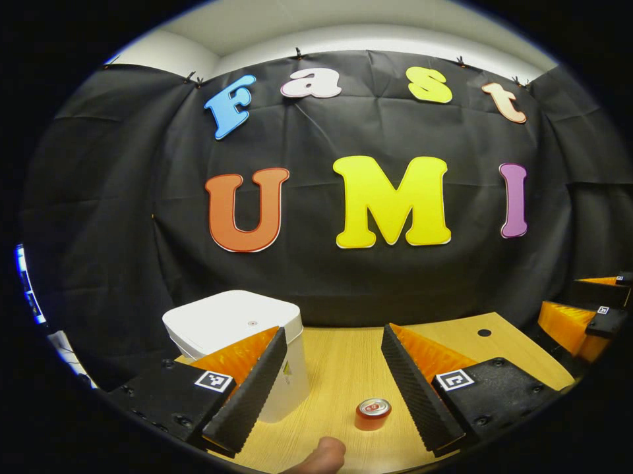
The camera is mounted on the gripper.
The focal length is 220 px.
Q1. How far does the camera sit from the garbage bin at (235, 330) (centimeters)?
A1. ~25.0 cm

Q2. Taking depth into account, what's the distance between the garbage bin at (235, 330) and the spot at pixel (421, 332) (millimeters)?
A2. ~585 mm

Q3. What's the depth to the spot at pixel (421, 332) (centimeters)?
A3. ~55.8 cm

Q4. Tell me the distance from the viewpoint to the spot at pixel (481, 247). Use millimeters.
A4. ~490 mm

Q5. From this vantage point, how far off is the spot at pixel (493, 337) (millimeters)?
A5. ~412 mm

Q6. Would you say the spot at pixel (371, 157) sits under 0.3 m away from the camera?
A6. no

